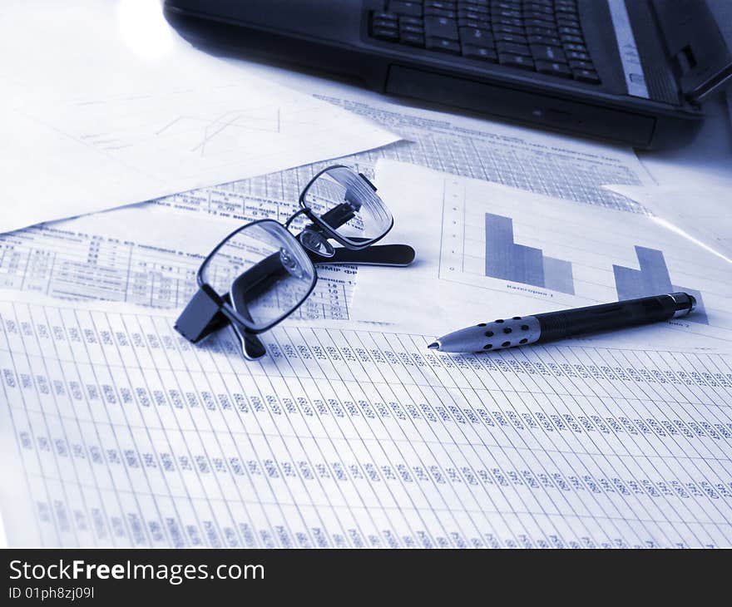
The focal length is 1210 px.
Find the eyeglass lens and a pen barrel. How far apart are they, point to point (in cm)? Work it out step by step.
Eyeglass lens: pixel (261, 273), depth ≈ 59.5 cm
Pen barrel: pixel (612, 316), depth ≈ 64.2 cm
Difference across the image ≈ 18.4 cm
Depth difference = 64.2 - 59.5 = 4.7 cm
Straight-line distance = √(difference across the image² + depth difference²) = √(18.4² + 4.7²) = 19.0 cm
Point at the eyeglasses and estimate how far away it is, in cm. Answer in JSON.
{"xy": [289, 259], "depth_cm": 60.7}
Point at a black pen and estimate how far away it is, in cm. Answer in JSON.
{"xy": [565, 323], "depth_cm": 62.7}
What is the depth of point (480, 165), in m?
0.76
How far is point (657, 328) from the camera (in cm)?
65.8
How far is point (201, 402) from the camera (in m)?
0.54
